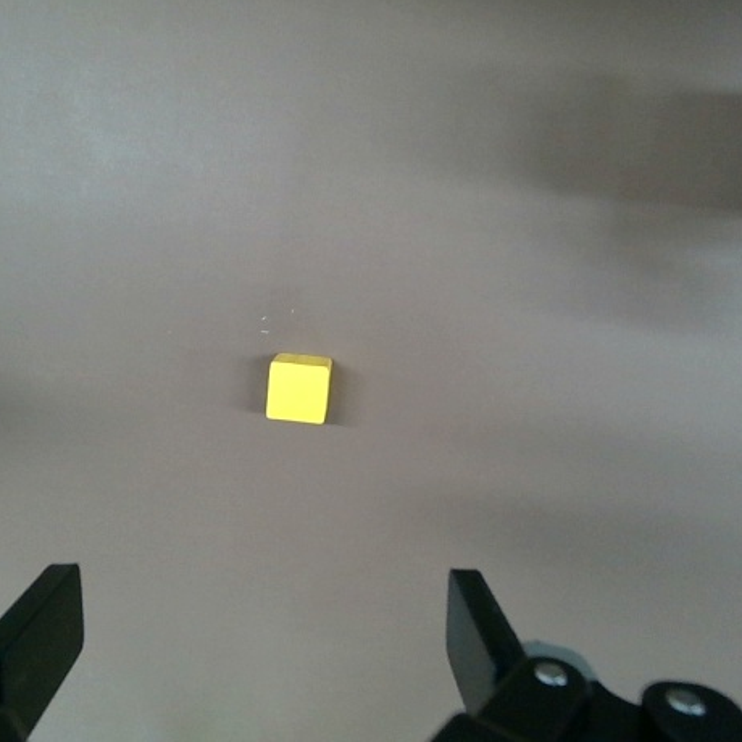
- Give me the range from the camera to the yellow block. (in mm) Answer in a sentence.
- Looking through the camera, the yellow block is about 519 millimetres away.
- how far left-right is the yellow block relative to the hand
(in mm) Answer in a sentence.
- The left/right gap between the gripper fingers and the yellow block measures 3 millimetres to the right.
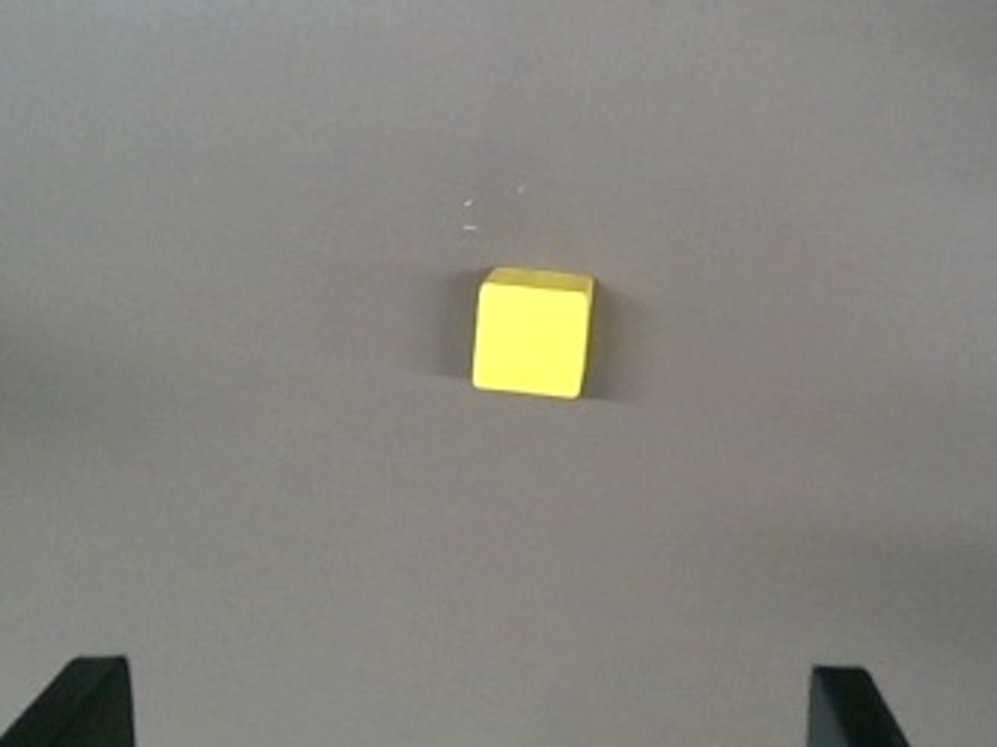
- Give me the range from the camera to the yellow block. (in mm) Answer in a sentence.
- Looking through the camera, the yellow block is about 519 millimetres away.
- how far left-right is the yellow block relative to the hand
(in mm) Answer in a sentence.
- The left/right gap between the gripper fingers and the yellow block measures 5 millimetres to the right.
